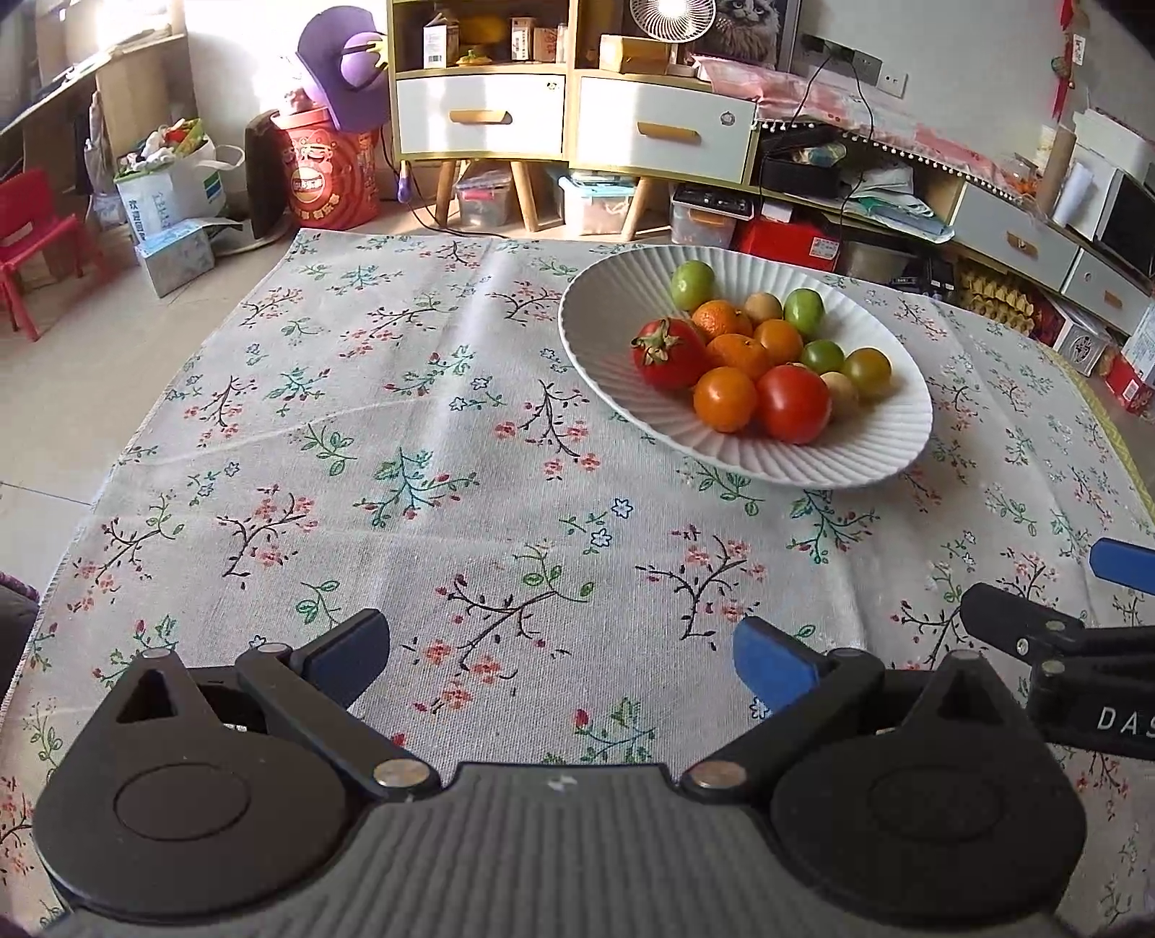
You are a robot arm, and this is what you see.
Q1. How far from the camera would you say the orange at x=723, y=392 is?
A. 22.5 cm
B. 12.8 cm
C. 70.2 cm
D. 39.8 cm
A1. A

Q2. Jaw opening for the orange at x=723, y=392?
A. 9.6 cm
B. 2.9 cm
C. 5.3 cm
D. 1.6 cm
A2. B

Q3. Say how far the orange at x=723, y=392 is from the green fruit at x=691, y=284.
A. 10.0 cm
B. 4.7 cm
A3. A

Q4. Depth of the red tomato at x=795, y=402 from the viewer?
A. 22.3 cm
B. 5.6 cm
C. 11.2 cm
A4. A

